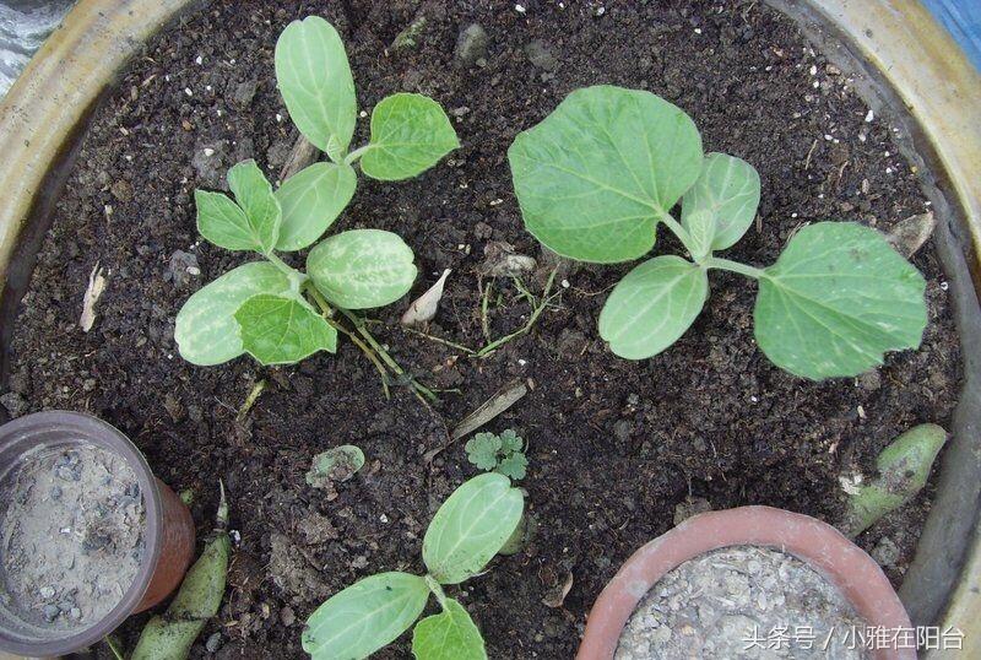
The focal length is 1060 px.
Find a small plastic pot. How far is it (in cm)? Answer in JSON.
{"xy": [746, 534], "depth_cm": 35.8}
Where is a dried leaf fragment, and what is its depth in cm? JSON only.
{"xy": [92, 297], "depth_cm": 41.6}
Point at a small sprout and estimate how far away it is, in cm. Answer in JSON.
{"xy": [637, 191], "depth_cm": 36.1}
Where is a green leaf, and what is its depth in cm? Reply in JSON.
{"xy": [603, 172], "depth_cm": 36.1}
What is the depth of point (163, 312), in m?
0.409
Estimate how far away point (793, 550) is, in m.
0.361
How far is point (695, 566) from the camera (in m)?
0.366
